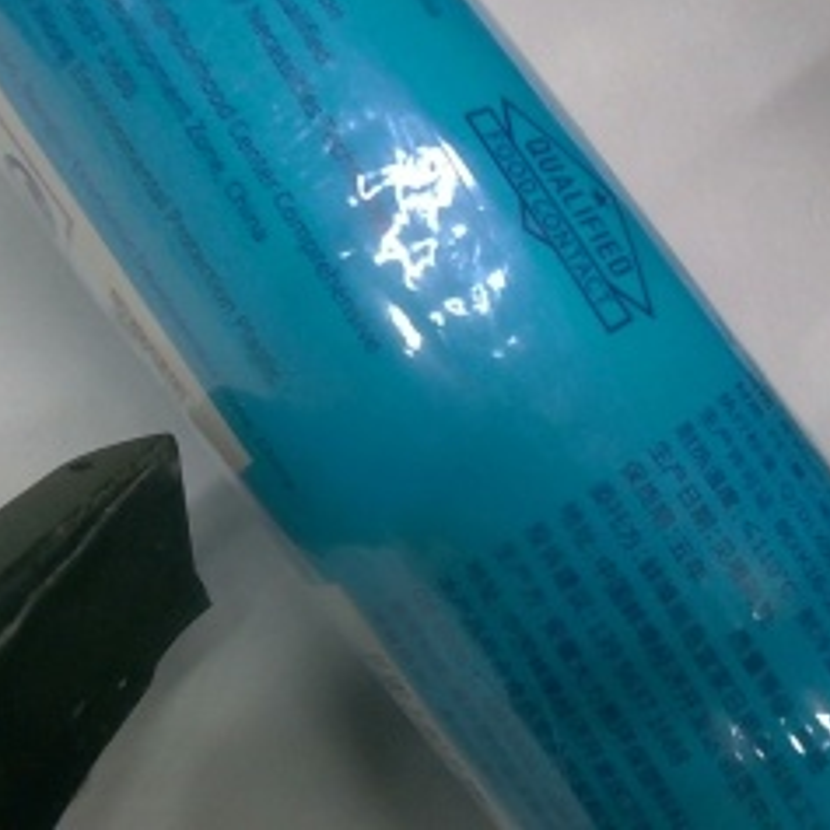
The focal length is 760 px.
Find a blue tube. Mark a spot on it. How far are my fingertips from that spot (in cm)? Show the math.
Where the fingertips would meet: at (548, 460), depth ~ 11.4 cm
Blue tube: at (495, 425), depth ~ 6.8 cm
Ahead = object depth - fingertip depth = 6.8 - 11.4 = -4.6 cm
Right of the fingertips ~ -0.9 cm
Down from the fingertips ~ -0.6 cm
Straight-line distance = sqrt(ahead**2 + right**2 + down**2) = sqrt((-4.6)**2 + (-0.9)**2 + (-0.6)**2) = 4.7 cm
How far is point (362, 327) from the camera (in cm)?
6.9
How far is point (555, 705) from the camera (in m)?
0.070
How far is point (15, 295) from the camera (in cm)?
10.8
